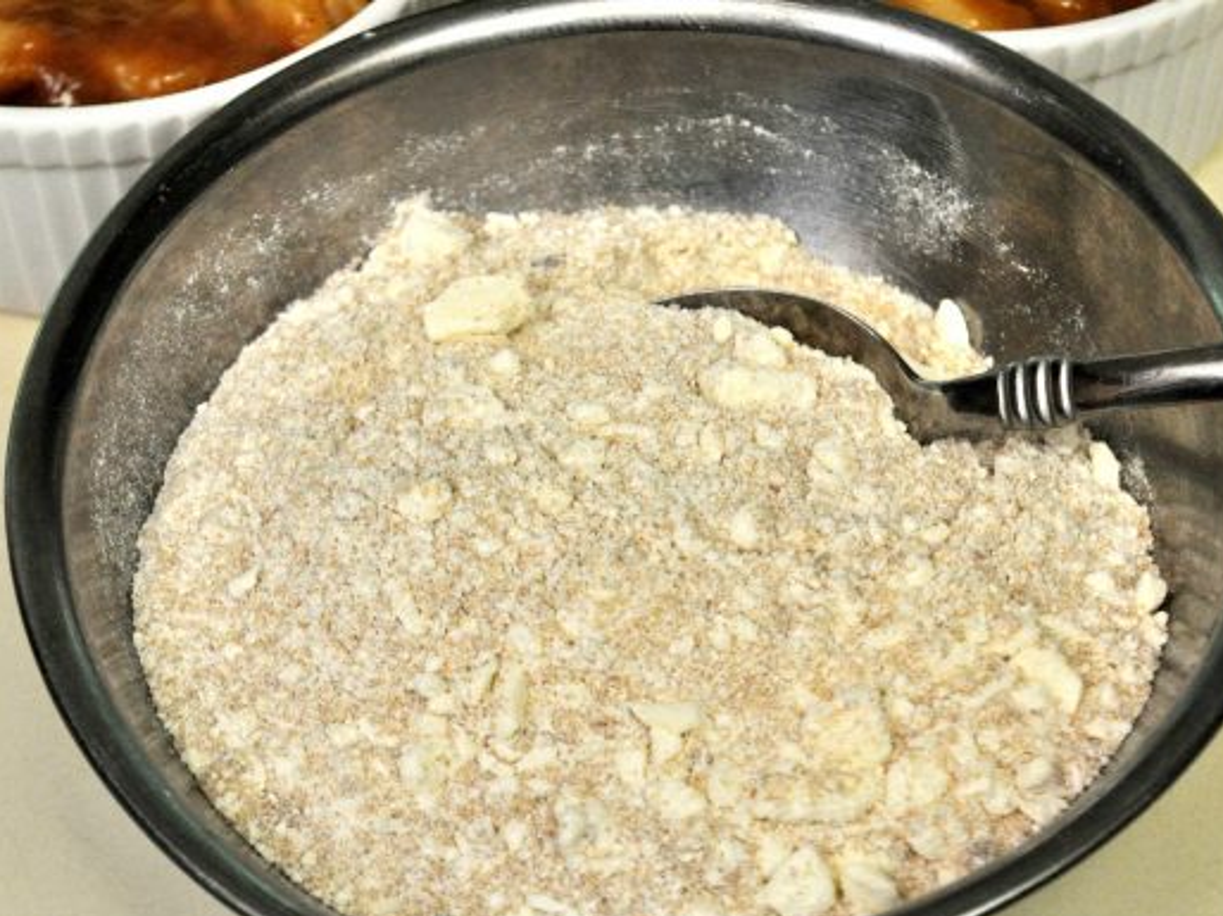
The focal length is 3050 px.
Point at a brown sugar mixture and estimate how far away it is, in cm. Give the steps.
Pixel: (626, 600)
Opposite edges: (141, 543), (1155, 657)
Apparent size = √((1155 − 141)² + (657 − 543)²) = 1020 px
True size ≈ 14.6 cm
Depth = focal length × true size ÷ apparent size = 3050 × 14.6 ÷ 1020 = 43.7 cm
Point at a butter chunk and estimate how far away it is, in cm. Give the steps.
Pixel: (477, 308)
Opposite edges: (422, 322), (531, 298)
Apparent size = √((531 − 422)² + (322 − 298)²) = 112 px
True size ≈ 1.7 cm
Depth = focal length × true size ÷ apparent size = 3050 × 1.7 ÷ 112 = 46.3 cm
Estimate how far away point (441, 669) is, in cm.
42.9
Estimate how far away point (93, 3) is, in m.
0.510
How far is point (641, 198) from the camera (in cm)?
50.9
